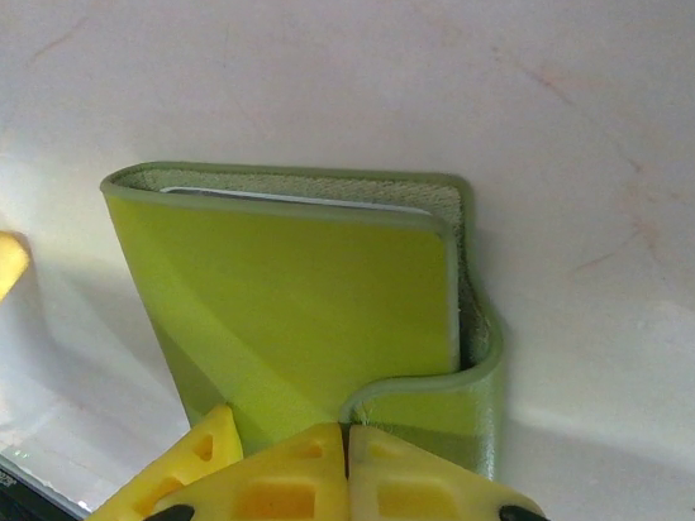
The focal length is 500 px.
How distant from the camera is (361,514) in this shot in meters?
0.062

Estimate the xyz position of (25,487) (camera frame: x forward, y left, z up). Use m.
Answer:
(0.323, 0.215, -0.152)

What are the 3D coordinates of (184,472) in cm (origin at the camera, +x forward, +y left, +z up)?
(10.5, 3.5, -4.6)

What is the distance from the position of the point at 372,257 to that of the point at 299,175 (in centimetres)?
2.5

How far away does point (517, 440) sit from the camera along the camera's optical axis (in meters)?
0.100

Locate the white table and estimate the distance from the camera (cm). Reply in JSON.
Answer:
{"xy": [595, 120], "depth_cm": 6.7}

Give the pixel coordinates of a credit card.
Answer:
(293, 199)

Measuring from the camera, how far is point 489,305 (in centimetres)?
8.8

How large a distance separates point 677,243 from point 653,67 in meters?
0.024

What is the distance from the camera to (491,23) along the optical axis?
0.068m

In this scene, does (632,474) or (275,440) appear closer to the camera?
(632,474)

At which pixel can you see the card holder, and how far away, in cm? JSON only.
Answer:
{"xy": [304, 310], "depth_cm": 9.1}

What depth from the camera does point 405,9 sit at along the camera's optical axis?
0.237 ft

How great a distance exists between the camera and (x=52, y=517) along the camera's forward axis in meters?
0.308

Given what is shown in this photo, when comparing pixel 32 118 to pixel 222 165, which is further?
pixel 32 118

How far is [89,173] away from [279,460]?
0.092 meters

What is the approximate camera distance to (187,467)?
10.6 centimetres

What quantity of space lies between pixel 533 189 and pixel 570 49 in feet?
0.064

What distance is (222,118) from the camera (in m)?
0.097
